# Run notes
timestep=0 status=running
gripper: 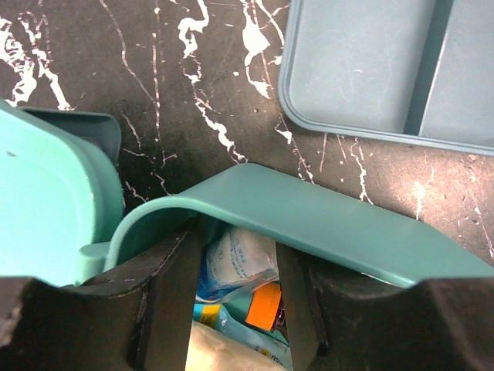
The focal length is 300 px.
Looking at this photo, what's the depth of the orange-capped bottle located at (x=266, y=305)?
18.4 centimetres
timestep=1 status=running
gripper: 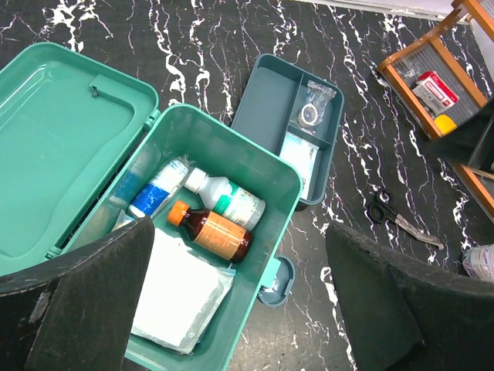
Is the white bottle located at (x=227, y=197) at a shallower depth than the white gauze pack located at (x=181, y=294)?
no
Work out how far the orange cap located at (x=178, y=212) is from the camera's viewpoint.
35.0 centimetres
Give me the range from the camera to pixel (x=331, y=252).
13.8 centimetres
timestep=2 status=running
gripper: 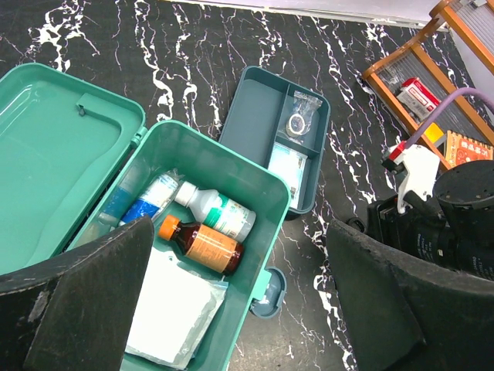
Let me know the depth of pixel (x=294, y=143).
47.1 centimetres
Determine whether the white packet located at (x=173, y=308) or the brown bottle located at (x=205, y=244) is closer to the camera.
the white packet
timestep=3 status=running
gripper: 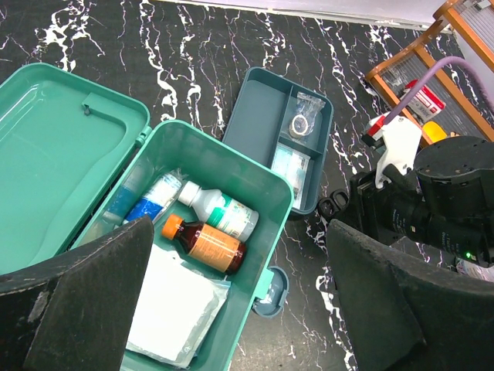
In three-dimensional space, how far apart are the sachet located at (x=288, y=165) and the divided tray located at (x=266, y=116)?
9.1 centimetres
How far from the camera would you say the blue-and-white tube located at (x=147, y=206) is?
35.3 centimetres
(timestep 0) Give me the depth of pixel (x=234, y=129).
20.0 centimetres
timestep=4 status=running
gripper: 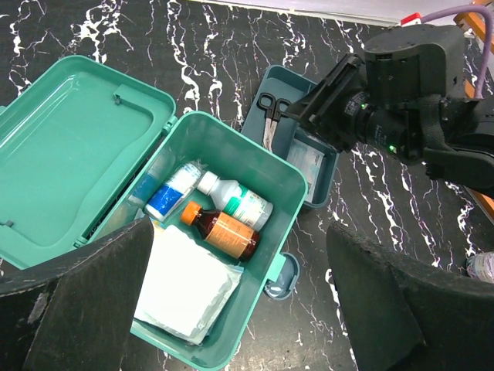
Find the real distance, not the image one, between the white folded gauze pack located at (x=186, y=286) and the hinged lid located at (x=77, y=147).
19.5 centimetres
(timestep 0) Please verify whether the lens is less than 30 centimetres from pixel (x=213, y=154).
yes
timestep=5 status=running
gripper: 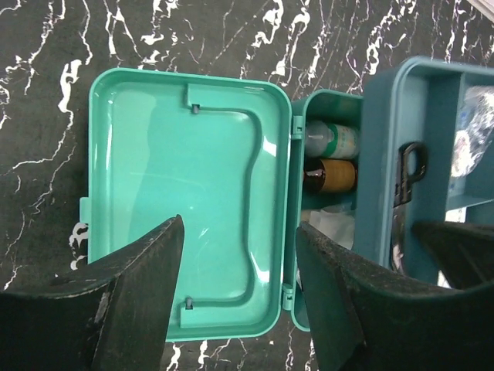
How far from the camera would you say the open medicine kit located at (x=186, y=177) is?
25.7 centimetres
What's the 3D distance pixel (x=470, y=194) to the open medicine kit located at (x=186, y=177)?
26.4 centimetres
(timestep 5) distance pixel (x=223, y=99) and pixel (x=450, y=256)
21.3 centimetres
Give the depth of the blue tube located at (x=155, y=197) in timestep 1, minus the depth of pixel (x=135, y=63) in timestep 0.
14.7 centimetres
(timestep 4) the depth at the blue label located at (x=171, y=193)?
37.6 centimetres
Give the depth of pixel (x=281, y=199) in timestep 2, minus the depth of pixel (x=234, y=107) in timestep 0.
12.6 centimetres
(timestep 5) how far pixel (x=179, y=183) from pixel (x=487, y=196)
27.8 centimetres
